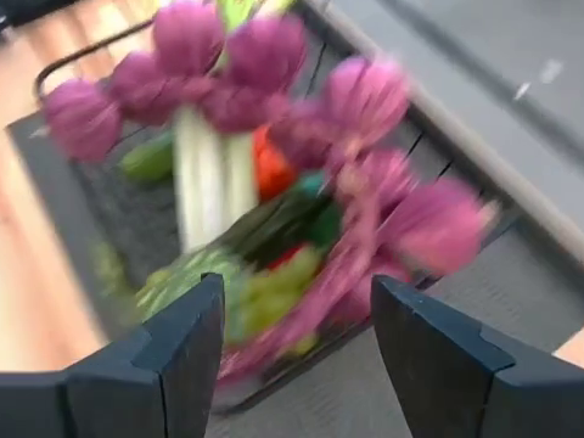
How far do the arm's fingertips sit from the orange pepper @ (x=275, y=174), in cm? About 22.5 cm straight-line.
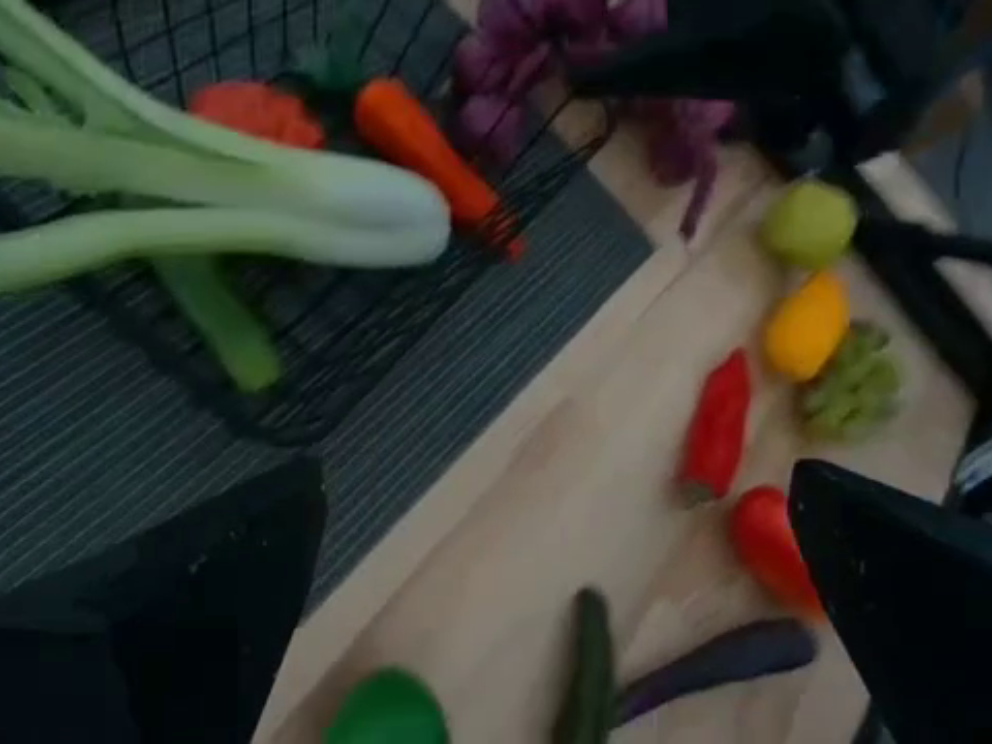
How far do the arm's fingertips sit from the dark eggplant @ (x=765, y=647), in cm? About 40.6 cm straight-line.
